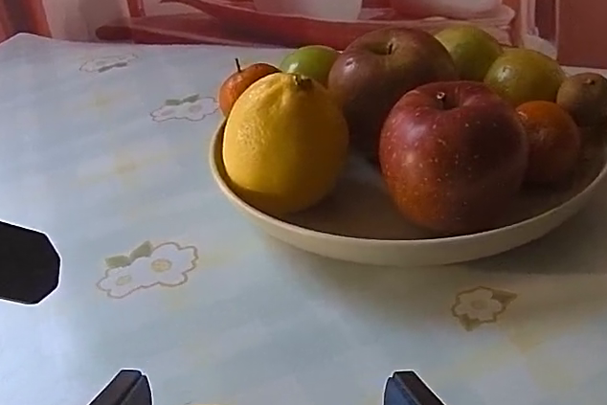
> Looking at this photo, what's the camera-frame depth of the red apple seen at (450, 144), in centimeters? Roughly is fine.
Looks like 26 cm.
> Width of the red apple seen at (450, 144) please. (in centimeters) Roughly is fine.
My estimate is 6 cm.
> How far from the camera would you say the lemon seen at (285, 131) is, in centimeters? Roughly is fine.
I'd say 29 cm.
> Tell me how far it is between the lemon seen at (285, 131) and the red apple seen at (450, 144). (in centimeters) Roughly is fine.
It's about 7 cm.
